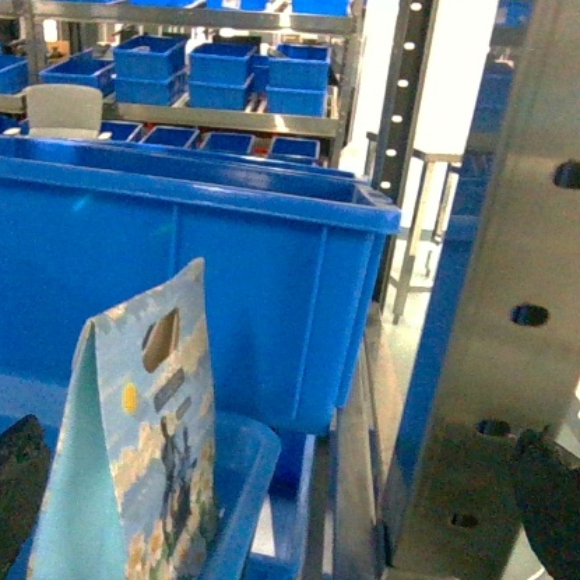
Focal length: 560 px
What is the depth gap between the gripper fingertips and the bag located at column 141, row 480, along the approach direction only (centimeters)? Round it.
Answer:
7 centimeters.
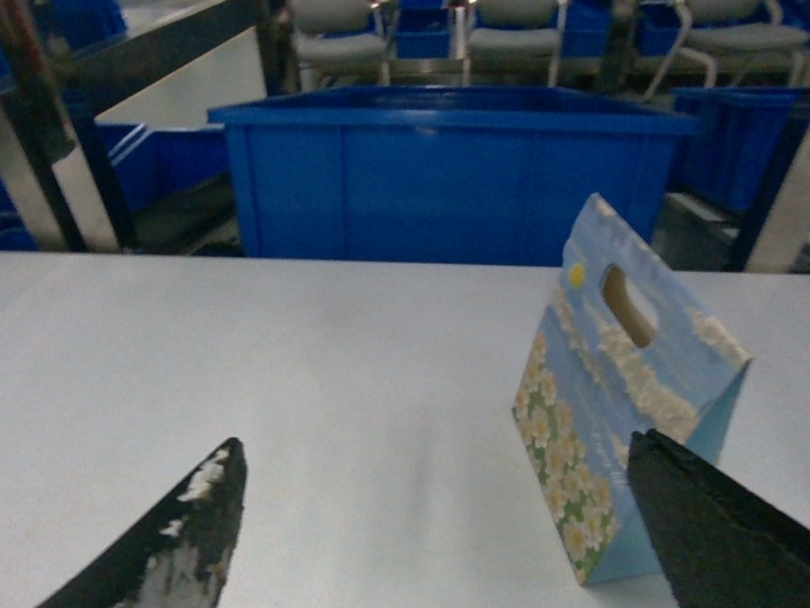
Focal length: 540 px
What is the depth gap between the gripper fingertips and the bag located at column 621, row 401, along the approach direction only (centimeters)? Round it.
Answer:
11 centimeters.
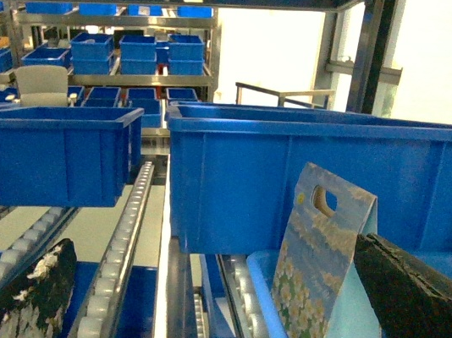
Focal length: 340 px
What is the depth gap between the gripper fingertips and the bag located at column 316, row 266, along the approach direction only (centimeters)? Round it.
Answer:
13 centimeters.
